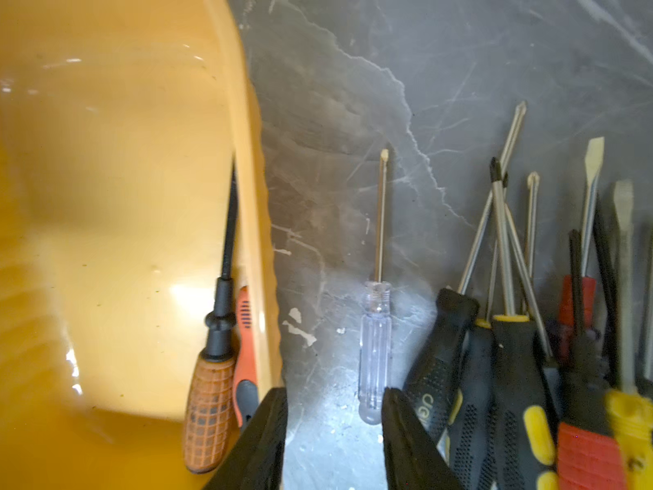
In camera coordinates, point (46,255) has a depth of 0.167 meters.
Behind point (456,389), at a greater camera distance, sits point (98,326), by 0.032 meters.
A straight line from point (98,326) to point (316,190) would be 0.161 meters long.
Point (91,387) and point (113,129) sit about 0.153 meters from each other.
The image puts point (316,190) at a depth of 0.170 meters.
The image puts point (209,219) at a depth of 0.164 meters.
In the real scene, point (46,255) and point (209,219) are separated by 0.104 meters, point to point.
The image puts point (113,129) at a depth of 0.157 meters.
